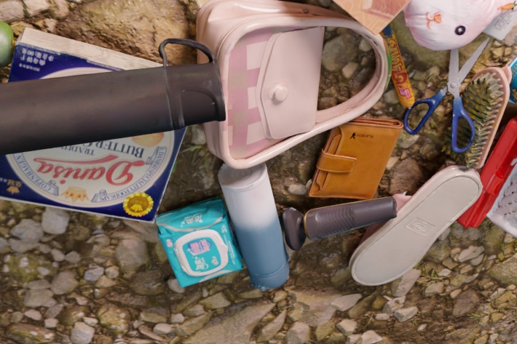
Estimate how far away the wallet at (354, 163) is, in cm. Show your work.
Edge pixels: (308, 196), (401, 122)
Physical span parallel to the image plane ≈ 16.2 cm
Span in the image = √((401 − 308)² + (196 − 122)²) = 119 px
Focal length ≈ 670 px
Depth = focal length × physical span / span in the image = 670 × 16.2 / 119 = 91.2 cm
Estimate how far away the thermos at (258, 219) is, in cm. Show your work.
Edge pixels: (241, 169), (271, 289)
Physical span parallel to the image plane ≈ 17.1 cm
Span in the image = √((271 − 241)² + (289 − 169)²) = 124 px
Depth = focal length × physical span / span in the image = 670 × 17.1 / 124 = 92.4 cm
